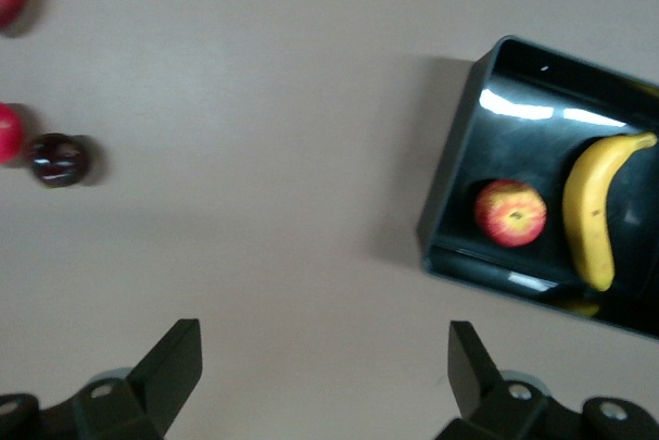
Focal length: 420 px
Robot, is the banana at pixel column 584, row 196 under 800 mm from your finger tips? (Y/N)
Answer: Y.
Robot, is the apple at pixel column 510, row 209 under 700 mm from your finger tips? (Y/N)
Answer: Y.
